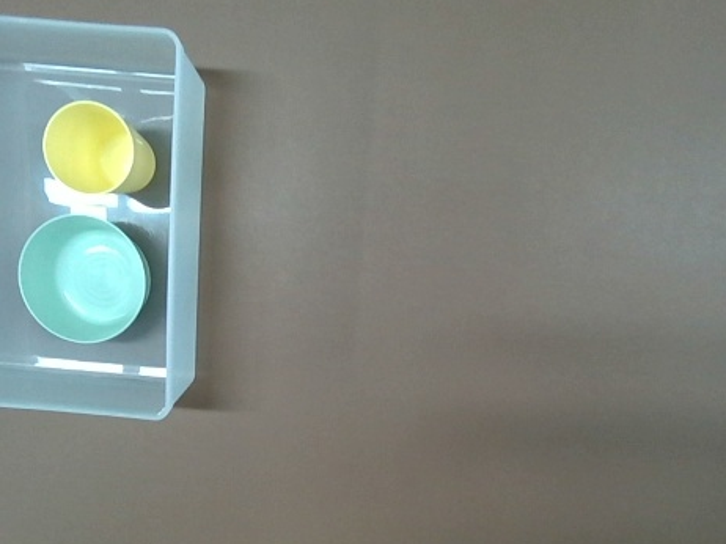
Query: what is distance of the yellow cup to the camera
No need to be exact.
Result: 56 cm
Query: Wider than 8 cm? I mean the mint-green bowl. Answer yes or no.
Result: yes
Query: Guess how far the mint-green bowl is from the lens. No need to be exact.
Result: 60 cm
